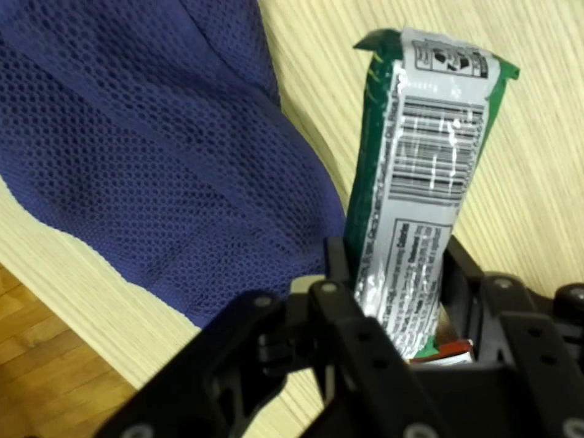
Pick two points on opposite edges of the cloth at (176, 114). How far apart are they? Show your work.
True size ≈ 17.6 cm
Opposite edges: (8, 186), (273, 74)
Apparent size = √((273 - 8)² + (186 - 74)²) = 288 px
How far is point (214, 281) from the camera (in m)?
0.33
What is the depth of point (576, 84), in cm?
27.7
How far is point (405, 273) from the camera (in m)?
0.15
